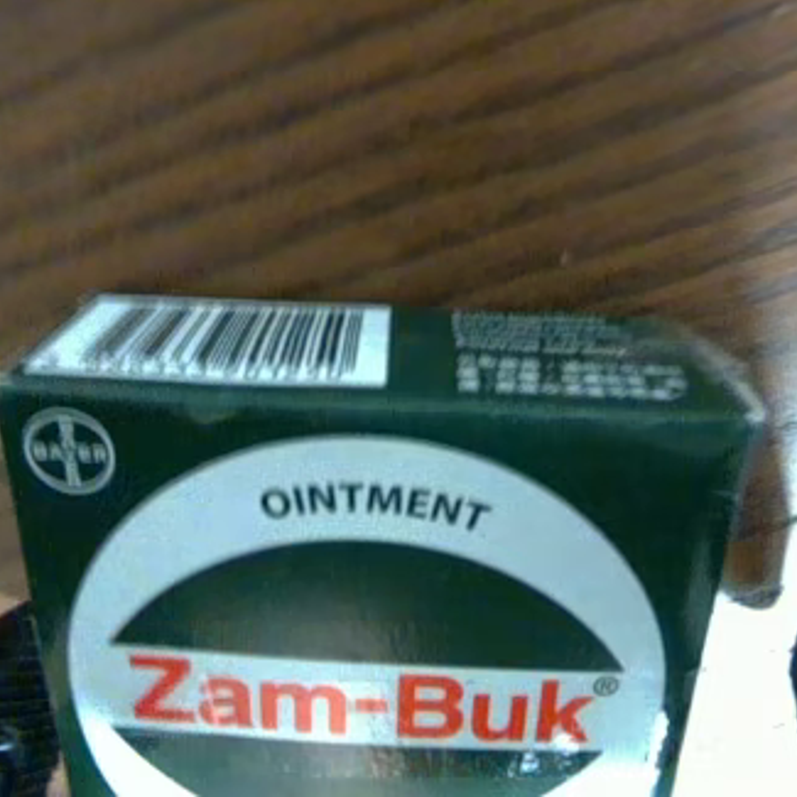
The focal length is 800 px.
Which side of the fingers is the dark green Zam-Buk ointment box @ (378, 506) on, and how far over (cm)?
left 0.2
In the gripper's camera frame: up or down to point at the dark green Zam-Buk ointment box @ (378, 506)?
up
